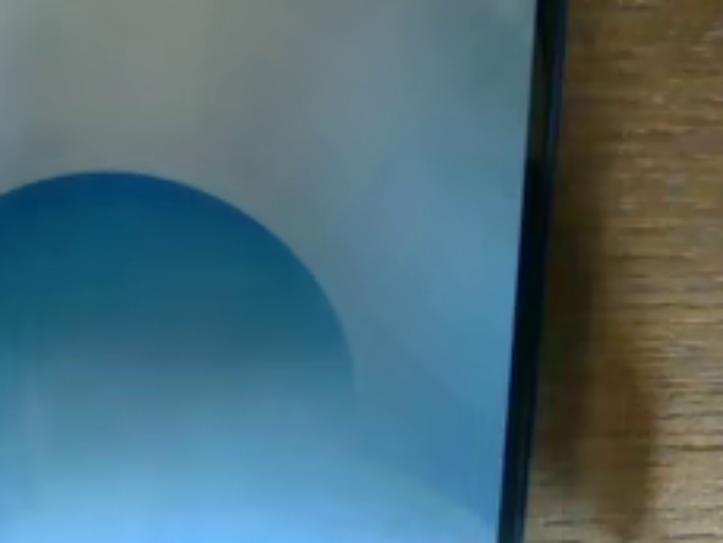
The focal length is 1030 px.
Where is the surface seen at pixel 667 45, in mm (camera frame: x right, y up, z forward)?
(28, 21, 96)

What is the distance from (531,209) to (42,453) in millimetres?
50

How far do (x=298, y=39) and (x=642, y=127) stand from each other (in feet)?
0.114

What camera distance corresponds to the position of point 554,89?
0.086 m

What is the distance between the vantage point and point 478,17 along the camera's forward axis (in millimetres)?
84

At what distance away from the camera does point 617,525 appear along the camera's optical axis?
0.366 ft

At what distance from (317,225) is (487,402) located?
2.3 centimetres

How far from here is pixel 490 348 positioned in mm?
94

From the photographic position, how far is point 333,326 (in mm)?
92

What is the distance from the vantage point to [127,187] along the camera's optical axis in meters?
0.087

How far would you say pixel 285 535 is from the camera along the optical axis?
0.100 metres

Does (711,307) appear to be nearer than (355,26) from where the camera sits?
No

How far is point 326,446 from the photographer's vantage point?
0.317 feet

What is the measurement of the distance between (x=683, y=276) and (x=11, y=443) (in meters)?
0.067

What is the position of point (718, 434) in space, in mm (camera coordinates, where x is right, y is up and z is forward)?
(36, -17, 109)

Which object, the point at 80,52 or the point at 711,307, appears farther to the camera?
the point at 711,307

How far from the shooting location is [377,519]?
10.0 centimetres

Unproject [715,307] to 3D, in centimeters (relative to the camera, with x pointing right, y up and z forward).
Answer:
(3.4, -0.4, 10.4)

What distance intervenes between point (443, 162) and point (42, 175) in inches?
1.35

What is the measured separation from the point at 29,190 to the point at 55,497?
0.100ft
